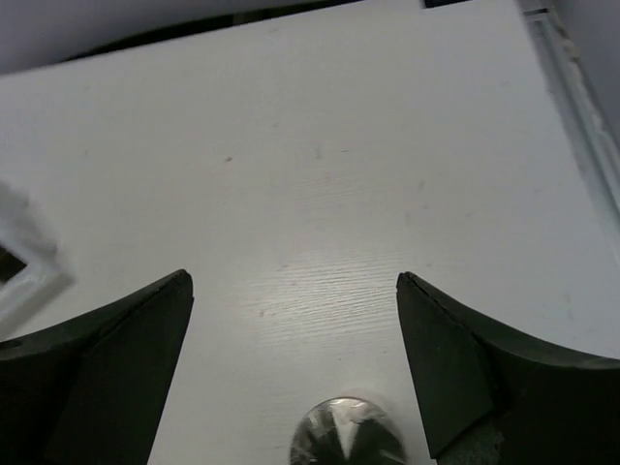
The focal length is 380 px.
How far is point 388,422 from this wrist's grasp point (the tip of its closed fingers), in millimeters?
122

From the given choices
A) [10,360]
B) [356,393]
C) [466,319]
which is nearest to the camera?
[10,360]

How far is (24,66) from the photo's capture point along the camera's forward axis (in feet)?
1.953

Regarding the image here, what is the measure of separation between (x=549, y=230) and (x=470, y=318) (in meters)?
0.355

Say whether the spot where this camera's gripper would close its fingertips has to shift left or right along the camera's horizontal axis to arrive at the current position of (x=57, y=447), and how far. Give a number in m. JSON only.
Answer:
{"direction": "left", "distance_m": 0.043}

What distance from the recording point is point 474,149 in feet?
1.396

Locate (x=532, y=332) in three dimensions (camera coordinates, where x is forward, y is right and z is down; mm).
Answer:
(358, 211, 90)

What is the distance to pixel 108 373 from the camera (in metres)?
0.088

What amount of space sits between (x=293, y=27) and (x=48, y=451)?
1.846ft

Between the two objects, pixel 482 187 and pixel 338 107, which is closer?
pixel 482 187

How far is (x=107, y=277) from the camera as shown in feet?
1.465

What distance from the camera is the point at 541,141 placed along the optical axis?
416mm

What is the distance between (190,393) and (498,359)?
0.381 metres

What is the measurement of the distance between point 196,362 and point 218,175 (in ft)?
0.719

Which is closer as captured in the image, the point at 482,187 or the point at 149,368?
the point at 149,368

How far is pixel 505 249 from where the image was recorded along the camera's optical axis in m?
0.386

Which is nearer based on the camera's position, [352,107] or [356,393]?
[356,393]

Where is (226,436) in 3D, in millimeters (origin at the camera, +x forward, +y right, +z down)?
(371, -83, 195)

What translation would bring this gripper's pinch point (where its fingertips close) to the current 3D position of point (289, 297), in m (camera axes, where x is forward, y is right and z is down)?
(0.256, -0.016, 0.047)

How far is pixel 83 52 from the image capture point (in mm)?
605

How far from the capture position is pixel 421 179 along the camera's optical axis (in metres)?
0.424

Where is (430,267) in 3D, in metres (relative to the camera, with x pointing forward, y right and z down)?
(0.392, 0.124, 0.031)

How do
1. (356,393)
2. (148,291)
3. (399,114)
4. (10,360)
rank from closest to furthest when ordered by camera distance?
(10,360) < (148,291) < (356,393) < (399,114)

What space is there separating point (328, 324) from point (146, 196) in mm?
278

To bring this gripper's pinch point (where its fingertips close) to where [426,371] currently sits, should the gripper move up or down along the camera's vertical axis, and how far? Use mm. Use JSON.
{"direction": "down", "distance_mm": 23}

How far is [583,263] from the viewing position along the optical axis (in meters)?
0.370

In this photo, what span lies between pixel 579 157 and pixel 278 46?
395 mm
